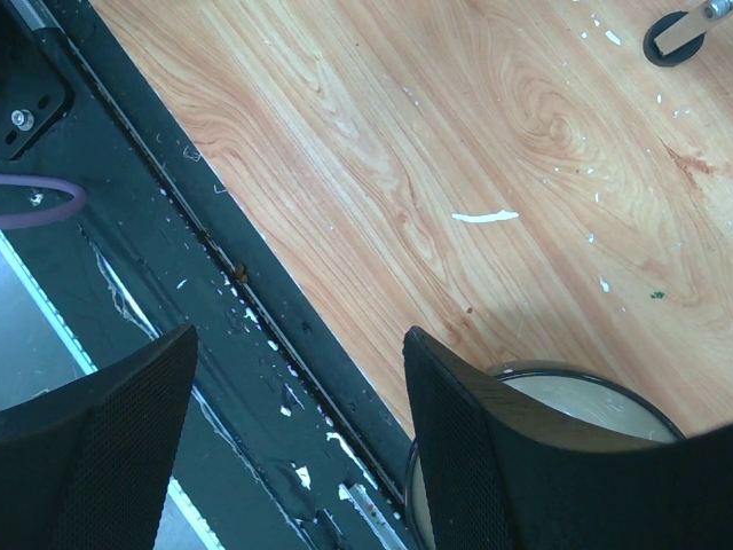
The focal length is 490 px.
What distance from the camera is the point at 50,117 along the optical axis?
0.30m

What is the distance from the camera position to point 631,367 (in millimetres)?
274

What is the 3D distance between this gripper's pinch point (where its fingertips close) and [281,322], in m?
0.16

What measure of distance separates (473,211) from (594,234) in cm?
6.3

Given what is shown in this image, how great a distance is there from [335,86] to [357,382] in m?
0.17

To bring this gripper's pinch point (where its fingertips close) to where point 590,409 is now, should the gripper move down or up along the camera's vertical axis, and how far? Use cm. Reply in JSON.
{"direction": "down", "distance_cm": 3.9}

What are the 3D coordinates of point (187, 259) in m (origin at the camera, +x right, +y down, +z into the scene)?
(-0.115, -0.010, 0.305)

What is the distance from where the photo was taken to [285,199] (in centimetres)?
29.1

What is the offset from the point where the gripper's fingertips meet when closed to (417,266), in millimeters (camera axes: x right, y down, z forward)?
(49, -24, 136)

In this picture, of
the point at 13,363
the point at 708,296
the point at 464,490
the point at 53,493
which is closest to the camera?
the point at 53,493

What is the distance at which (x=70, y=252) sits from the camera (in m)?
0.31

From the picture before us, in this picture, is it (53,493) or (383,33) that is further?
(383,33)

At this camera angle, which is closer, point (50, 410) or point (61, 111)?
point (50, 410)

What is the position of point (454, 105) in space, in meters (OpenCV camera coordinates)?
(0.047, -0.091, 0.271)

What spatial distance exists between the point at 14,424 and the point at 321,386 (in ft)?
0.80

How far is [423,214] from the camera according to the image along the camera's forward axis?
0.919 ft

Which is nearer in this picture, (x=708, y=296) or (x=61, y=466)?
(x=61, y=466)

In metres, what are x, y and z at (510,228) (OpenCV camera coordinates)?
(0.077, -0.025, 0.275)

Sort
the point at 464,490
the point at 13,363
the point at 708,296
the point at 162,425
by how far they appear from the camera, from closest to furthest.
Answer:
1. the point at 464,490
2. the point at 162,425
3. the point at 708,296
4. the point at 13,363

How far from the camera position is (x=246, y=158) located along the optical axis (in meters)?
0.29

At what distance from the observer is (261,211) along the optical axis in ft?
0.96

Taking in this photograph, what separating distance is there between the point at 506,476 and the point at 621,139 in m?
0.24

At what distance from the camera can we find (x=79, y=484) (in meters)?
0.07

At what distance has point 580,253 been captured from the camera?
0.889 feet

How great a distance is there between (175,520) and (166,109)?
27.5 centimetres

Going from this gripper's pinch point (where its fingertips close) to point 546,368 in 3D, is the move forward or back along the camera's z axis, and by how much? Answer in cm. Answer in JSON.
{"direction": "forward", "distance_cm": 7.0}

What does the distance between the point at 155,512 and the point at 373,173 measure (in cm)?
21.3
